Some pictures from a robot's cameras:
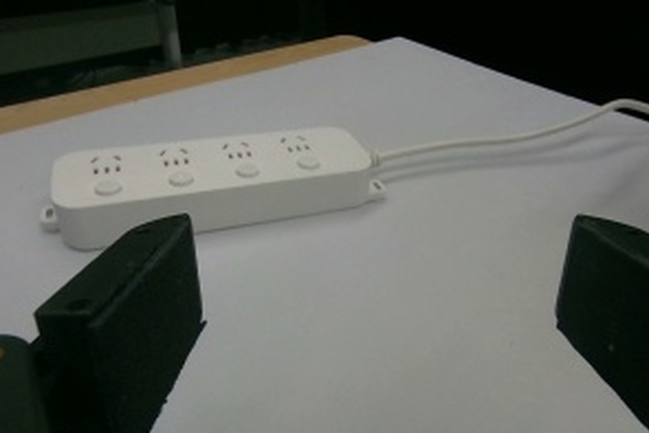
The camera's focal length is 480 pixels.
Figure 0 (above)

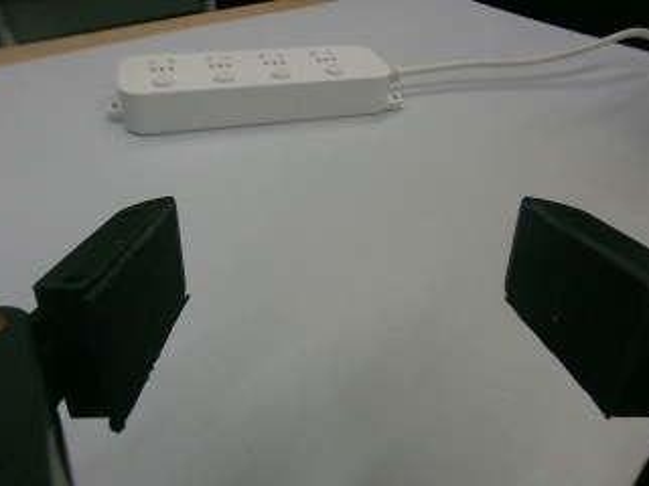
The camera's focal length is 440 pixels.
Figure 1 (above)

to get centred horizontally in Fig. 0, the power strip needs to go right.
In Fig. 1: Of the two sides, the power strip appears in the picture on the left.
